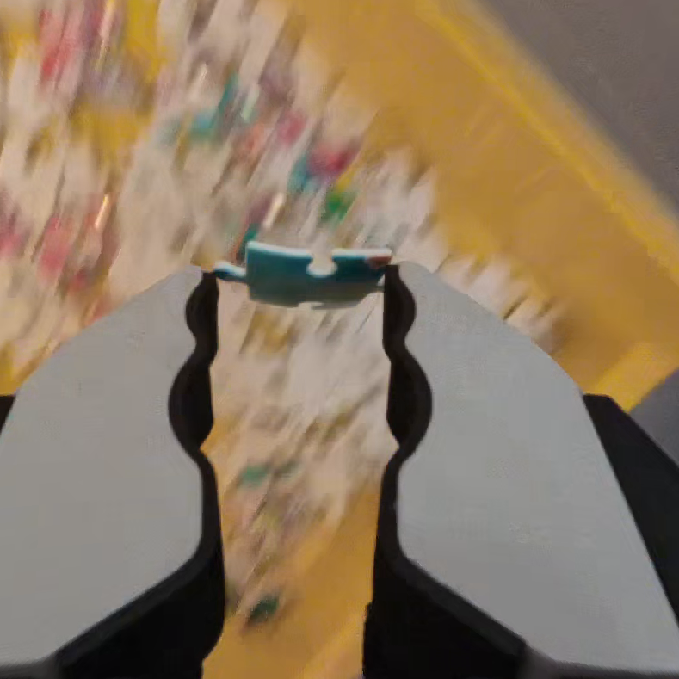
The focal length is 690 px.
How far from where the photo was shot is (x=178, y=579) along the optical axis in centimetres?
6.9

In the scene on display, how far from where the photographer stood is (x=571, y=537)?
0.248 ft

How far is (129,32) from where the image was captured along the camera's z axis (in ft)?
0.863

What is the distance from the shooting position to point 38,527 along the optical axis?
7.3cm

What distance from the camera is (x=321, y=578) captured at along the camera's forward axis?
285 millimetres

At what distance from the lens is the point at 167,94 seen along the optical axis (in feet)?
0.864

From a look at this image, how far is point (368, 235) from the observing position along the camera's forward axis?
0.272 metres
